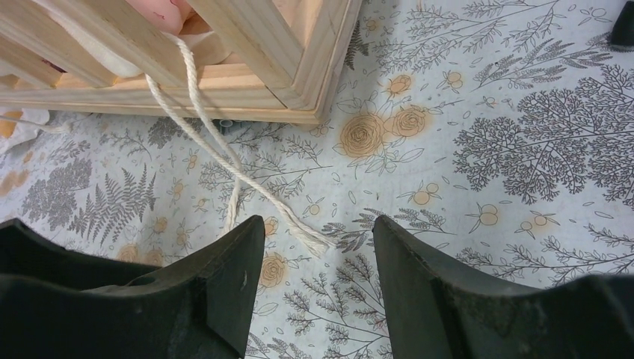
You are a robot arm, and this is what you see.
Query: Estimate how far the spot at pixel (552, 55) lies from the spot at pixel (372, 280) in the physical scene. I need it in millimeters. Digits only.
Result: 216
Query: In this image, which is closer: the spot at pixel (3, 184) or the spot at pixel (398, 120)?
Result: spot at pixel (398, 120)
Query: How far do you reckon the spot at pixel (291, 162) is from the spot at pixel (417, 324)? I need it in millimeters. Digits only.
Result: 235
